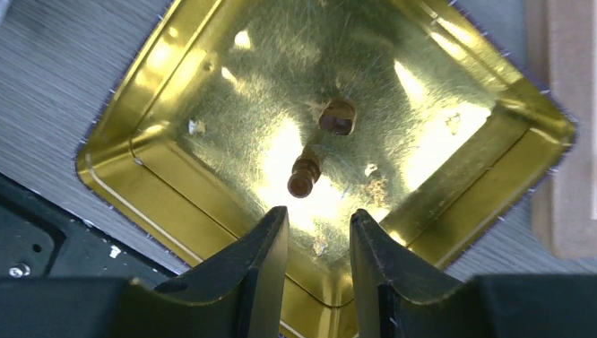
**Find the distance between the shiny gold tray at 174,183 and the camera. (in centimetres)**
23.8 centimetres

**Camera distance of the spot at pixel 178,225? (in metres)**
0.213 metres

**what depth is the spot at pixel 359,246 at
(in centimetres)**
10.4 centimetres

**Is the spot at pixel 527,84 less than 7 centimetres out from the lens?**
No

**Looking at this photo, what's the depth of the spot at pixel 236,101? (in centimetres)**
22.0 centimetres

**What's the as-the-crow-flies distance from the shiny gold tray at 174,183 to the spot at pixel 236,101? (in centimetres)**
6.4 centimetres

